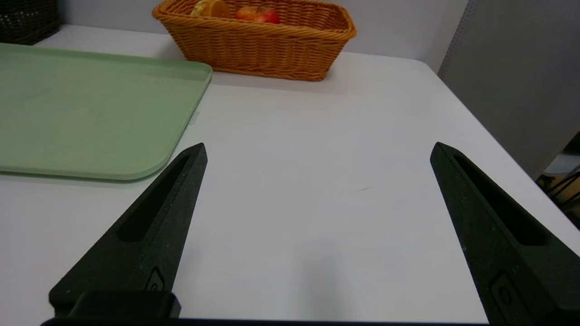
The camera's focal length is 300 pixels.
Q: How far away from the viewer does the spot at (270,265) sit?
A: 21.8 cm
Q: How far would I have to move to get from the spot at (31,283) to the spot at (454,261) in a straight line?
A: 30.6 cm
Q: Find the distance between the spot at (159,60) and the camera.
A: 45.8 cm
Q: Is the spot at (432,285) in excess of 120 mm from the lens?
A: yes
